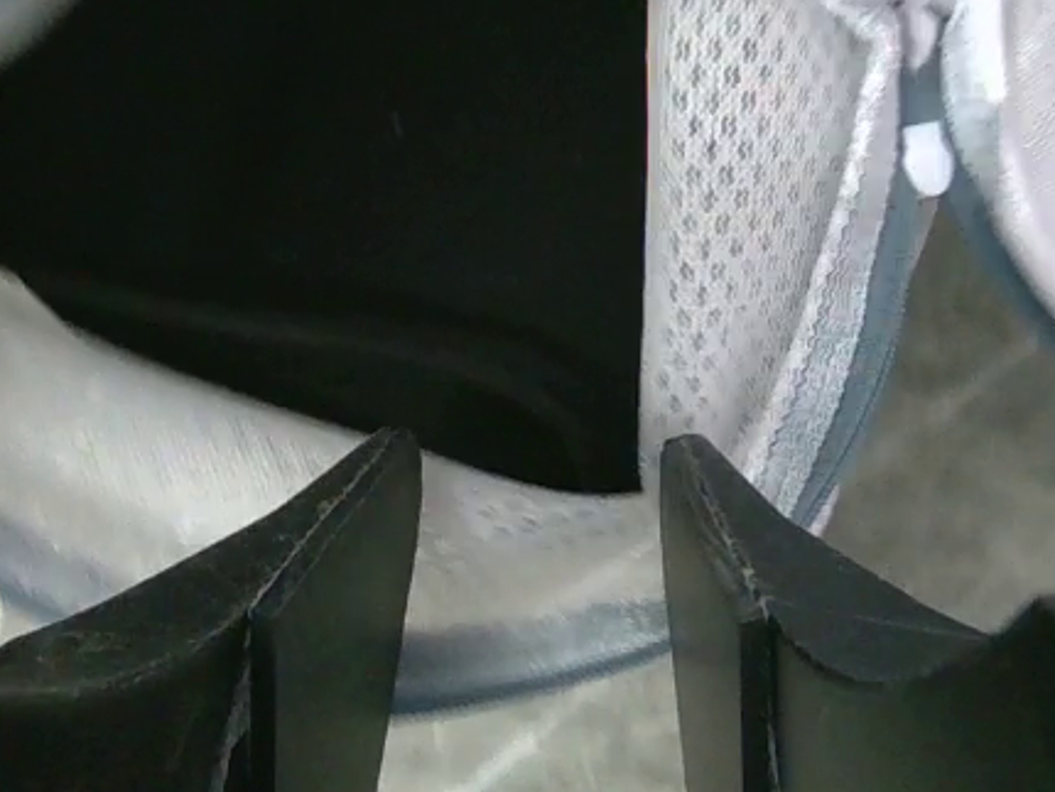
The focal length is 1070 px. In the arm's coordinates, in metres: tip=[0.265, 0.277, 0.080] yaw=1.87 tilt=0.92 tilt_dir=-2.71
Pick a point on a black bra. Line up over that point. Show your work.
Black bra: at (332, 84)
Spot straight below the gripper: (574, 443)
Error right in the image ≈ -0.048 m
Error up in the image ≈ 0.065 m
Image right, in the arm's axes = (cos(yaw), sin(yaw)) = (cos(1.87), sin(1.87)) = (-0.295, 0.956)
Image up, in the arm's axes = (-sin(yaw), cos(yaw)) = (-0.956, -0.295)
Move = error right · image right + error up · image up = -0.048 · (-0.295, 0.956) + 0.065 · (-0.956, -0.295) = (-0.048, -0.065) m
Target = tip + move = (0.265, 0.277) + (-0.048, -0.065) = (0.217, 0.212) m
Length of the move = √((-0.048)² + (-0.065)²) = 0.081 m
Lined up to begin with (within 0.02 m)? 0.081 ≥ 0.02, so no
